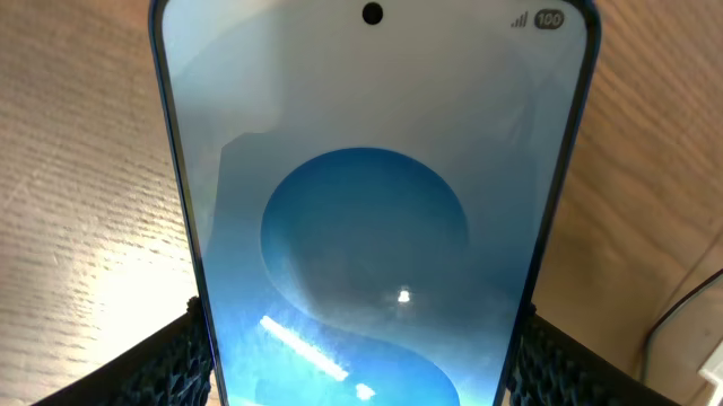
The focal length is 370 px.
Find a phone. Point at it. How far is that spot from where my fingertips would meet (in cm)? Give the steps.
Where the fingertips would meet: pixel (361, 333), depth ≈ 9.5 cm
Phone: pixel (373, 117), depth ≈ 7.1 cm
Ahead = object depth - fingertip depth = 7.1 - 9.5 = -2.4 cm
Right of the fingertips ≈ 0.3 cm
Down from the fingertips ≈ -5.0 cm
Total distance = √(ahead² + right² + down²) = √((-2.4)² + 0.3² + (-5.0)²) = 5.6 cm
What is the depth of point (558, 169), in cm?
7.4
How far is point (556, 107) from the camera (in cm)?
6.9
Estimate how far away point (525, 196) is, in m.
0.076
